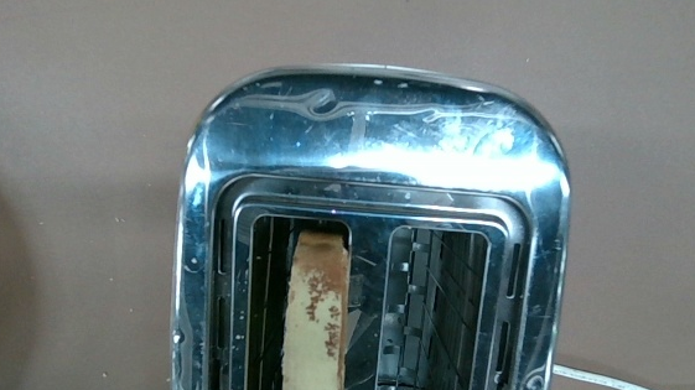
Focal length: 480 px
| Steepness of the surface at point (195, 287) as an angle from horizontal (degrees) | 8 deg |
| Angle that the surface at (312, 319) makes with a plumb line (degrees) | 76 deg |
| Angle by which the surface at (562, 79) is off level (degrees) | 0 deg |
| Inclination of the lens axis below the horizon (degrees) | 86 deg |
